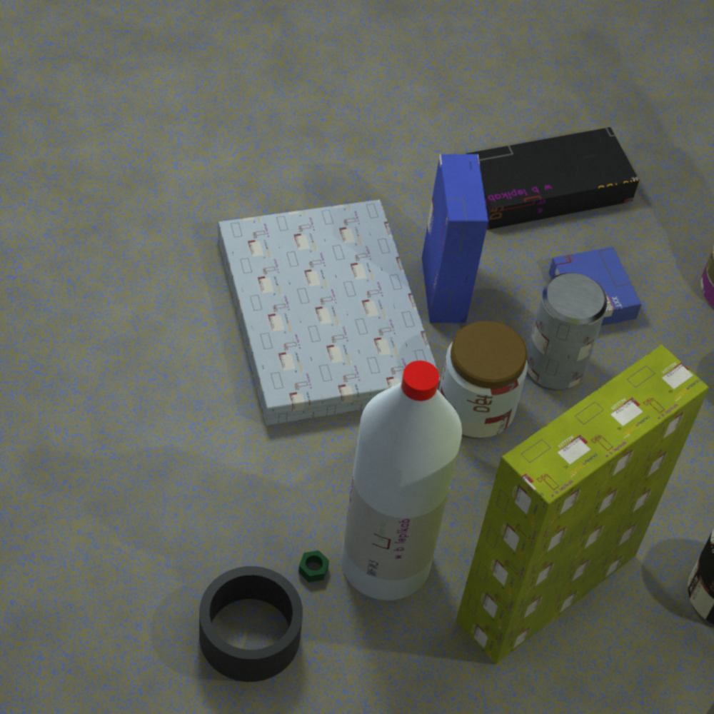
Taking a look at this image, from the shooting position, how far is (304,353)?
1711mm

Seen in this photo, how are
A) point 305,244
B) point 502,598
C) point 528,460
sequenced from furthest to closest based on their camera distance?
point 305,244, point 502,598, point 528,460

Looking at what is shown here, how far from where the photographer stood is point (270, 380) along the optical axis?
1.688 metres

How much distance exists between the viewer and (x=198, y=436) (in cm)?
168.0

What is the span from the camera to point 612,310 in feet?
5.856

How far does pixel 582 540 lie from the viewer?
1.466 metres

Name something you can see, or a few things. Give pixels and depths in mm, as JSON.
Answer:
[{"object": "can", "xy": [565, 330], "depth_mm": 1663}]

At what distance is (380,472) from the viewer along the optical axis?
4.652ft

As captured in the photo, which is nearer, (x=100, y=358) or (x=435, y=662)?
(x=435, y=662)

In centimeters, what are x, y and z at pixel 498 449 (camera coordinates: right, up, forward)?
(14.4, -9.5, 170.0)

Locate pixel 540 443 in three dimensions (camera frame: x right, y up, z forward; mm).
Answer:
(150, -70, 1355)

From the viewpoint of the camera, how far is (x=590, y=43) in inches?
81.30

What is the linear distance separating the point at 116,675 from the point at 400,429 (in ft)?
1.217

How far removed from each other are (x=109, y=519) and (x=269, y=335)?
0.256 metres

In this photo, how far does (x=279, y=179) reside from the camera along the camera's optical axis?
1.892 metres

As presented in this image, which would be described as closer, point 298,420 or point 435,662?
point 435,662

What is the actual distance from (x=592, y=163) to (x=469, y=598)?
0.596 meters

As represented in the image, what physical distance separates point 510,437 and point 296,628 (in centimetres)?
33.4
